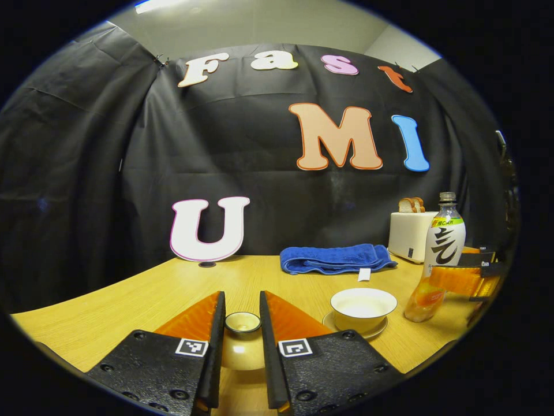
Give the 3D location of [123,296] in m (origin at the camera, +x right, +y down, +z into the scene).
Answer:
(-0.283, 0.198, 0.220)

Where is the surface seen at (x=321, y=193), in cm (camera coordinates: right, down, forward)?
(17.2, -6.4, 69.7)

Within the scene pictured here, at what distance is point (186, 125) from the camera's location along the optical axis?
66.3 centimetres

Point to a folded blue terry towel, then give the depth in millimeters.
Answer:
(333, 258), 526 millimeters

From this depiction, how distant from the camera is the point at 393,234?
0.574 meters

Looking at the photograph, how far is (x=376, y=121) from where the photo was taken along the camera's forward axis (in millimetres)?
665

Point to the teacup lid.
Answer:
[242,342]

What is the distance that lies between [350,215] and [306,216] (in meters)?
0.177

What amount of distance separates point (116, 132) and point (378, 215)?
1.117 meters

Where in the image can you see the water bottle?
[435, 260]

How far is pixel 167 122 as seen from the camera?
0.625 metres

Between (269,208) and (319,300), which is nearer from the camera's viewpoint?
(319,300)

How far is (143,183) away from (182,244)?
312 mm

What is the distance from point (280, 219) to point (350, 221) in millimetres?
284

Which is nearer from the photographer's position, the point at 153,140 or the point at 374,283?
the point at 374,283

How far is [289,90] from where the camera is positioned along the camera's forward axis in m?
0.686

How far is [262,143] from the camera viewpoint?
69.2 centimetres

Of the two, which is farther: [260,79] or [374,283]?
[260,79]

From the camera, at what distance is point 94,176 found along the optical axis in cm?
38.6

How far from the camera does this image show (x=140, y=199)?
1.804ft
